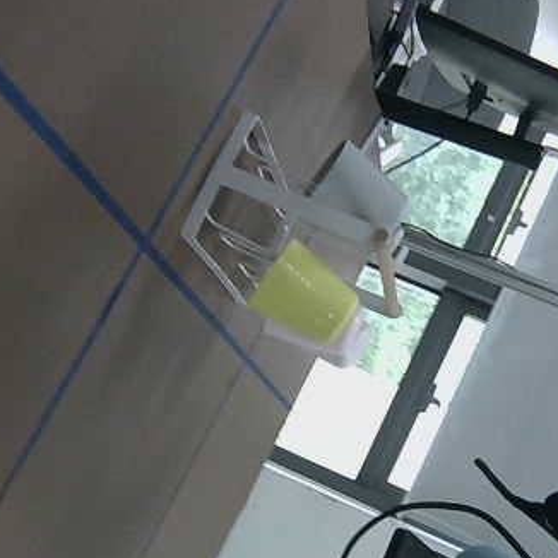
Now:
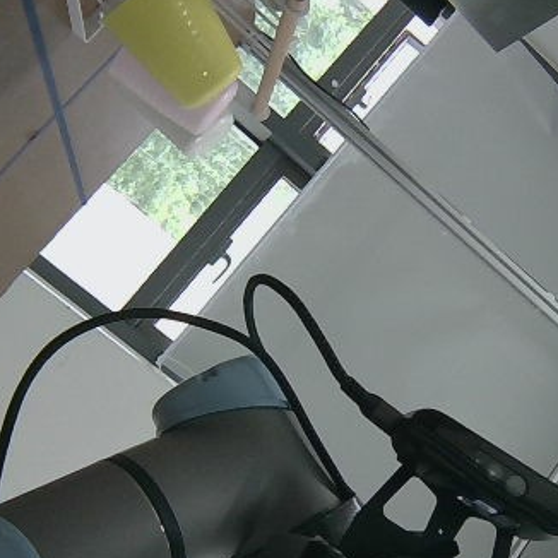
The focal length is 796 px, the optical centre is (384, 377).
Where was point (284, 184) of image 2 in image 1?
[470, 319]
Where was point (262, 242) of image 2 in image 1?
[465, 377]
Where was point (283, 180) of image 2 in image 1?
[467, 317]
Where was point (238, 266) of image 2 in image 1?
[449, 405]
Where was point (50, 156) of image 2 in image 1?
[251, 390]
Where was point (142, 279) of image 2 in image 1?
[372, 440]
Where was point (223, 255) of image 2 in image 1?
[432, 401]
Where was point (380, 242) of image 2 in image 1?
out of view
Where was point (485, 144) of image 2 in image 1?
out of view
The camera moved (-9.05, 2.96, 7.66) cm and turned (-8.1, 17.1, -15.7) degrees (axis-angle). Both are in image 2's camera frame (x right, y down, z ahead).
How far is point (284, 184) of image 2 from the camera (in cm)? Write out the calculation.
In image 1: (470, 319)
Lens distortion: small
Corrected for the turn = (470, 319) rotated by (8.1, -17.1, 15.7) degrees = (261, 197)
Shift in x = 261 - 284 = -23 px
Pixels from centre = 261 - 384 = -123 px
Depth = (focal length * move right - pixels from centre * move ahead) / shift = (796 * (-9.05) - (-123) * 7.66) / (-23) = (-7203.8 - (-942.18)) / (-23) = -6261.62 / (-23) = 272.2 cm
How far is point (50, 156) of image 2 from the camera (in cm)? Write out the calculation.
In image 1: (251, 390)
Lens distortion: small
Corrected for the turn = (251, 390) rotated by (8.1, -17.1, 15.7) degrees = (3, 197)
Shift in x = 3 - 50 = -47 px
Pixels from centre = 3 - 384 = -381 px
Depth = (focal length * move right - pixels from centre * move ahead) / shift = (796 * (-9.05) - (-381) * 7.66) / (-47) = (-7203.8 - (-2918.46)) / (-47) = -4285.34 / (-47) = 91.2 cm
